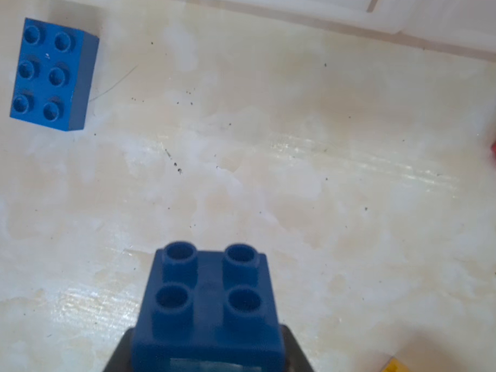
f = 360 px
<question>Is the blue square lego at (x=59, y=50)'s width under 2.5cm?</question>
<answer>No.</answer>
<question>distance from the blue brick at (x=208, y=351) to the blue square lego at (x=59, y=50)?</question>
<answer>14.9cm.</answer>
<question>How far does the camera sit from the blue brick at (x=208, y=351)?</question>
<answer>7.3cm.</answer>
<question>How far back from the lens is the blue square lego at (x=59, y=50)?</question>
<answer>17.7cm.</answer>
